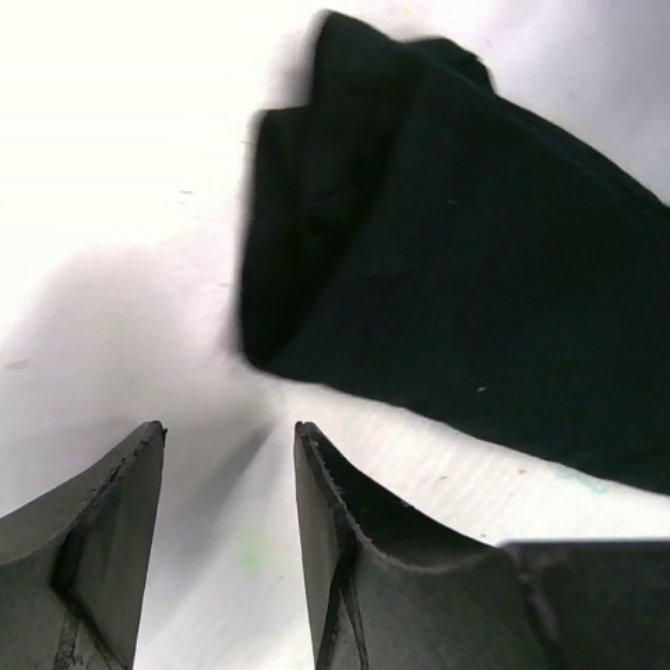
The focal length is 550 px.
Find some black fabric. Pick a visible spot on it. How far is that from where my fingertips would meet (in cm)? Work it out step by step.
Where the fingertips would meet: at (230, 429), depth ≈ 14.8 cm
Black fabric: at (454, 264), depth ≈ 15.6 cm
Forward = object depth - fingertip depth = 15.6 - 14.8 = 0.8 cm
Right of the fingertips ≈ 6.4 cm
Down from the fingertips ≈ -4.6 cm
Distance = sqrt(forward^2 + right^2 + down^2) = sqrt(0.8^2 + 6.4^2 + (-4.6)^2) = 7.9 cm
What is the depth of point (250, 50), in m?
0.146
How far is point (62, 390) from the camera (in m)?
0.146
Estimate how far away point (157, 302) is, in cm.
15.0
